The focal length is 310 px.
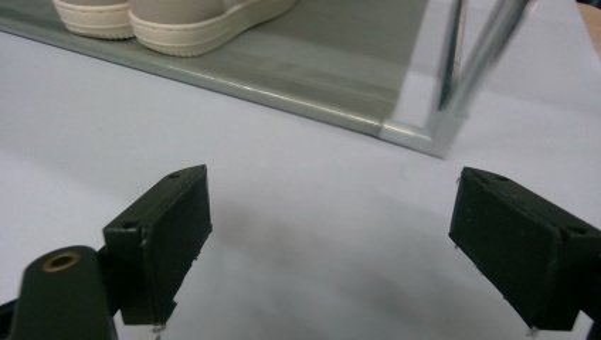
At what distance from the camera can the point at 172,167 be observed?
150mm

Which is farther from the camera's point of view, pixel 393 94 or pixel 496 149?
pixel 393 94

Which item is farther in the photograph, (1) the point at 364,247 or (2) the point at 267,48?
(2) the point at 267,48

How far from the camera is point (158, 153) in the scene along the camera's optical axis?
0.510ft

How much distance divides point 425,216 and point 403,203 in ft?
0.036

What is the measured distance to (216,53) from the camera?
0.701 feet

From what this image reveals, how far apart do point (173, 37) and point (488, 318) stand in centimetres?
21.8

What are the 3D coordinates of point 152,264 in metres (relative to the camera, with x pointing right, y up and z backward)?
(-0.031, -0.020, -0.064)

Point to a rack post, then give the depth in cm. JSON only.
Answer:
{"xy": [476, 70], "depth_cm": 12.4}

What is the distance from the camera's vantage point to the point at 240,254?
123 mm

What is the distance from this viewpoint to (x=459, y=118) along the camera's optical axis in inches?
5.61

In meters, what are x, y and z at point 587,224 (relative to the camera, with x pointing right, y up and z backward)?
(0.060, -0.012, -0.064)

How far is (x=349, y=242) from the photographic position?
0.419ft

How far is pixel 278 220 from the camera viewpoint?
133mm

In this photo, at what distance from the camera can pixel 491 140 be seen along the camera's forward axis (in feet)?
0.557

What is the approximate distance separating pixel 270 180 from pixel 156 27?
0.126 meters

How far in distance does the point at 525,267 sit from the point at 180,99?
7.05 inches

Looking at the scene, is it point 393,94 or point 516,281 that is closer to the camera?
point 516,281
